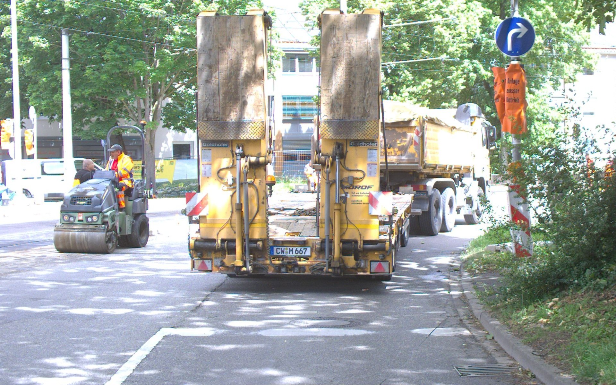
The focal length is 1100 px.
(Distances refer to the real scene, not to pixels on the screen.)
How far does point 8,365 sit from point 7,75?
42747mm

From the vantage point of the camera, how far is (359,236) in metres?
13.1

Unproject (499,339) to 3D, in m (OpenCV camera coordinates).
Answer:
(1.75, 1.36, 9.97)

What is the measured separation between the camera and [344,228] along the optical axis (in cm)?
1304

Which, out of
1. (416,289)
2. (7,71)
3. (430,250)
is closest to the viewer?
(416,289)

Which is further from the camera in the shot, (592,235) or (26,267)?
(26,267)

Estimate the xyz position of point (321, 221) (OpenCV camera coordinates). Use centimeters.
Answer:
(21, 45, 1515)

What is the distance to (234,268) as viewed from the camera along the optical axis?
1330 centimetres

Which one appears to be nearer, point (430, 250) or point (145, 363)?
point (145, 363)

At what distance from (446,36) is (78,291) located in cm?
4274

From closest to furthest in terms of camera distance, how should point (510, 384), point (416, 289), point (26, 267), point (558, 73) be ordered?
point (510, 384), point (416, 289), point (26, 267), point (558, 73)

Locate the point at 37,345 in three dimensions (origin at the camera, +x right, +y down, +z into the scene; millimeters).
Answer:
(-2398, 1387, 9813)

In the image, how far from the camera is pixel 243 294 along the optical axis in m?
13.8

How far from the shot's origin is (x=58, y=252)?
19966 mm

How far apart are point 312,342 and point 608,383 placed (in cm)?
344

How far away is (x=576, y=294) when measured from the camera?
411 inches

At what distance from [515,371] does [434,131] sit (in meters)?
15.7

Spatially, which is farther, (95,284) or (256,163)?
(95,284)

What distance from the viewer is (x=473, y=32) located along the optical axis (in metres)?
56.1

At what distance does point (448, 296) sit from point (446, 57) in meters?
42.6

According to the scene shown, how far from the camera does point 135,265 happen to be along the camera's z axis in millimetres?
17668

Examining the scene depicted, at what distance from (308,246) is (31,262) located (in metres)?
6.60

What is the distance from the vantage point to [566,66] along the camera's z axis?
61.6m
